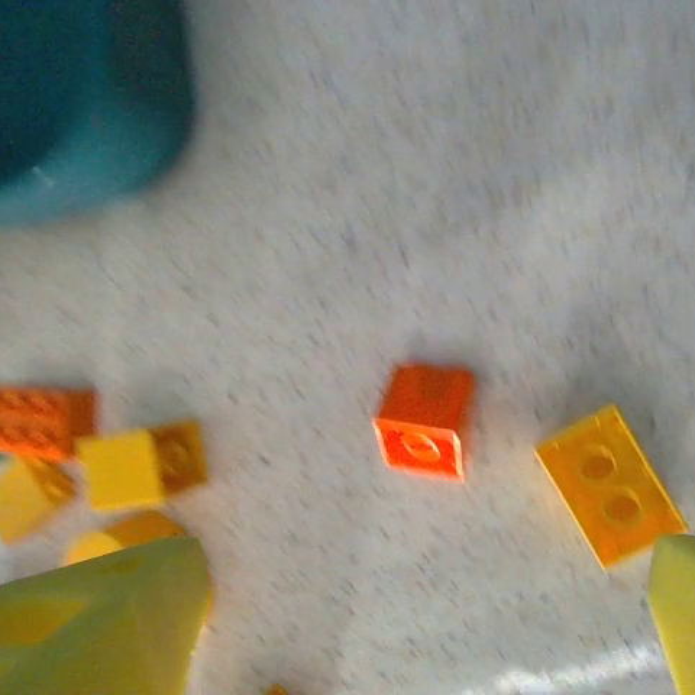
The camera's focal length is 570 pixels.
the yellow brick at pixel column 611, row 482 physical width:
31 mm
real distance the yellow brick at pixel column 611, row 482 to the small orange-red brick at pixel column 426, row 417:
67 mm
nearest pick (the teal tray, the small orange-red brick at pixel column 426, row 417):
the small orange-red brick
